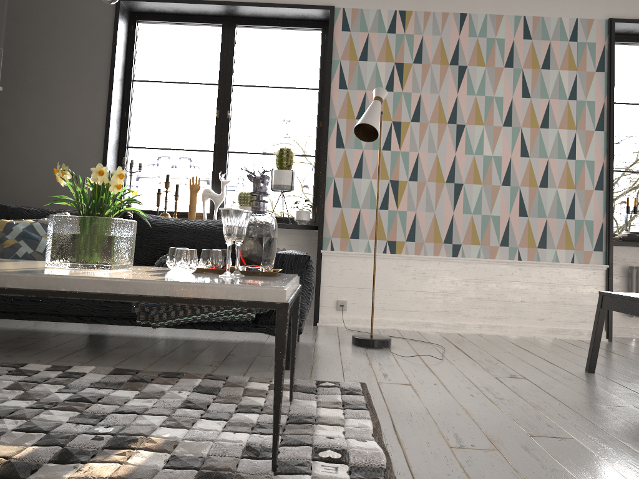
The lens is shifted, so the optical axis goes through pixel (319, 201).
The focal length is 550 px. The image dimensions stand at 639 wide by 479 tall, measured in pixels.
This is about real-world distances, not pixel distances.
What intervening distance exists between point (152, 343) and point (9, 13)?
323 centimetres

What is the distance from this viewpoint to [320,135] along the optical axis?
4.74 m

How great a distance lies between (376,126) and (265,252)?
165 centimetres

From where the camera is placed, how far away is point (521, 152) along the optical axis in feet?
14.7

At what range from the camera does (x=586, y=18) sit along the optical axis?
4.58 meters

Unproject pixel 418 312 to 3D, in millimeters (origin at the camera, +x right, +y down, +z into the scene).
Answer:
(788, 885, 4398)

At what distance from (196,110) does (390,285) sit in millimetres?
33537

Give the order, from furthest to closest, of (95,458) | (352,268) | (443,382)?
(352,268) → (443,382) → (95,458)

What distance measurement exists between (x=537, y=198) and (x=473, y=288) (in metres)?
0.89

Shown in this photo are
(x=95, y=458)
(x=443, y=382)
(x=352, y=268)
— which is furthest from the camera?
(x=352, y=268)

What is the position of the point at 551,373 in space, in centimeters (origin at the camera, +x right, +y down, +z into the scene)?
(126, 94, 301)

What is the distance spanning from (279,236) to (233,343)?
148 centimetres

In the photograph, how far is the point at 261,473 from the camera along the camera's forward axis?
145 centimetres

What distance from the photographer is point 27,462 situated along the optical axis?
4.75 ft

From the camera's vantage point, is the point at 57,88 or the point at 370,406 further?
the point at 57,88

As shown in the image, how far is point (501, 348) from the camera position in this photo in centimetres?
374

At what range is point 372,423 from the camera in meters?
1.94

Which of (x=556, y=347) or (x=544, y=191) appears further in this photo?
(x=544, y=191)

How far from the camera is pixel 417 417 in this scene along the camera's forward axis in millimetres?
2073

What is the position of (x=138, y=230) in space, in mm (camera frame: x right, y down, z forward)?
(-1109, 176, 3391)

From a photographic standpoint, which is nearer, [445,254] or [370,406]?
[370,406]

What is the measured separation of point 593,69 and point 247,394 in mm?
3921

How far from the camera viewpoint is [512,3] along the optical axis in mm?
4599
